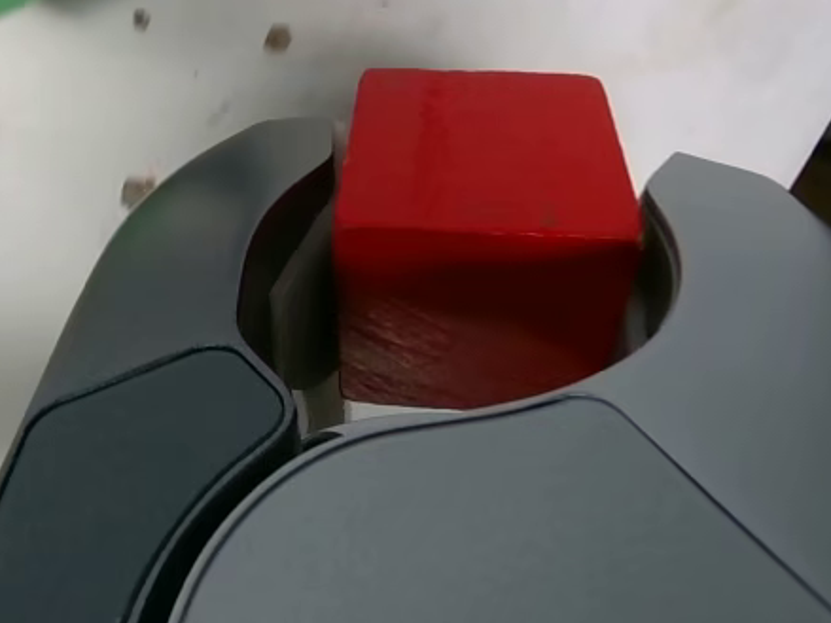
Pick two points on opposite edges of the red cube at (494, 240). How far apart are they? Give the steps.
True size ≈ 3.8 cm
Edges: (332, 235), (638, 245)
Apparent size = sqrt((638 - 332)^2 + (245 - 235)^2) = 306 px
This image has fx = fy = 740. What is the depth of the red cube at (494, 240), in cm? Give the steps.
Depth = focal length * true size / apparent size = 740 * 3.8 / 306 = 9.2 cm
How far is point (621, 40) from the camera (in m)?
0.236
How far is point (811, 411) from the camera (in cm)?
6.2
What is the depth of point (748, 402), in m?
0.063
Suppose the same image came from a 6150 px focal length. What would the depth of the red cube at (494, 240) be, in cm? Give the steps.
Depth = focal length * true size / apparent size = 6150 * 3.8 / 306 = 76.4 cm
